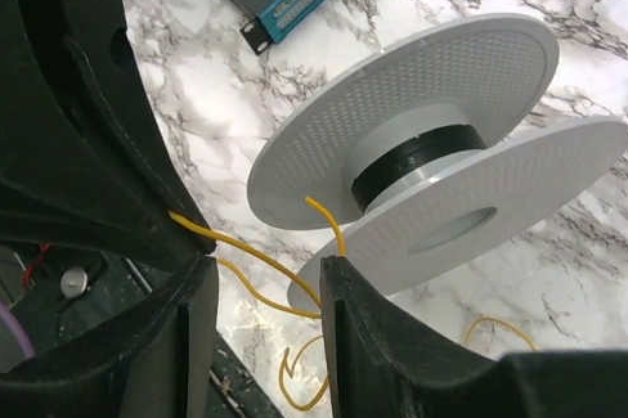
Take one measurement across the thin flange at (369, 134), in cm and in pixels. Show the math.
True size ≈ 18.5 cm
Edge pixels: (248, 200), (553, 35)
Size in the image = √((553 − 248)² + (200 − 35)²) = 347 px
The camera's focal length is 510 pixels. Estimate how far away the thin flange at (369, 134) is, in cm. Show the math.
Depth = focal length × true size ÷ size in the image = 510 × 18.5 ÷ 347 = 27.2 cm
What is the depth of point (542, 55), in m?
0.276
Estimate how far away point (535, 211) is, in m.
0.307
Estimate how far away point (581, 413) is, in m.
0.031
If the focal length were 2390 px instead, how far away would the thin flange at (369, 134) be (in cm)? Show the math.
Depth = focal length × true size ÷ size in the image = 2390 × 18.5 ÷ 347 = 127.4 cm
